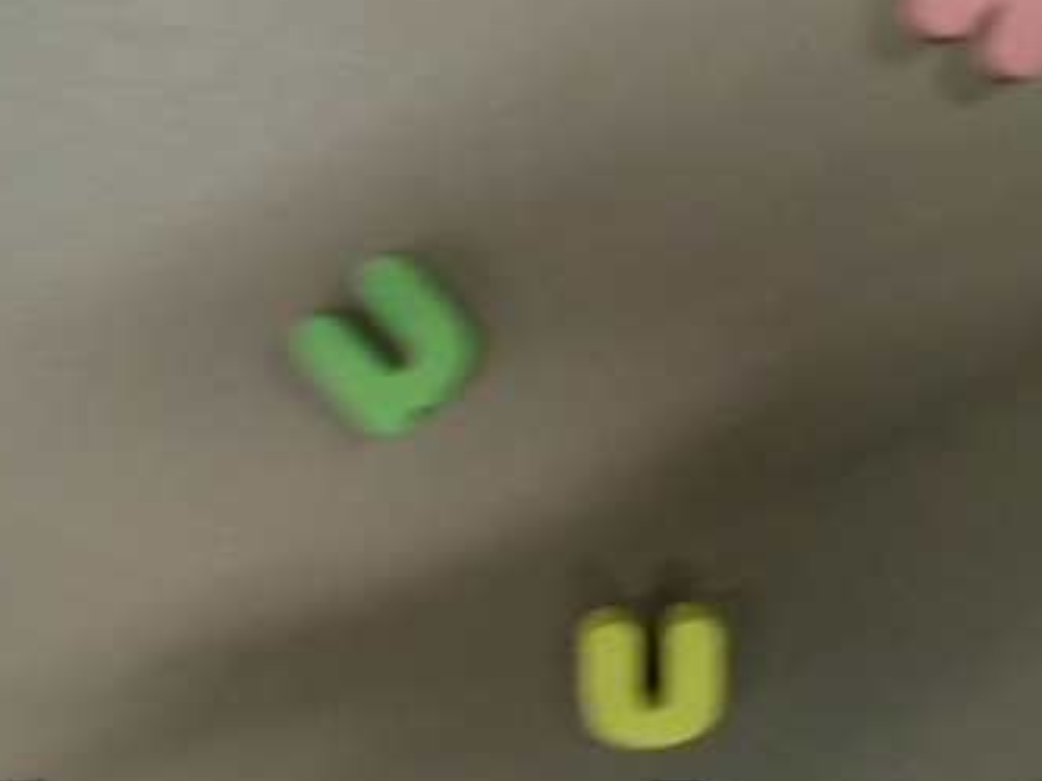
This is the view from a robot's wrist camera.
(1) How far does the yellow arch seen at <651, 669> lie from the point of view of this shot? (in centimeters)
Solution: approximately 21.7 centimeters
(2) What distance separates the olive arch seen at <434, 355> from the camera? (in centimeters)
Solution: approximately 19.7 centimeters
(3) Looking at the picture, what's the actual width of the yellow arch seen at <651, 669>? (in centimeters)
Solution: approximately 2.6 centimeters
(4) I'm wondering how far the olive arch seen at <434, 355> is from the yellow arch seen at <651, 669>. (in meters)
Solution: approximately 0.071 meters
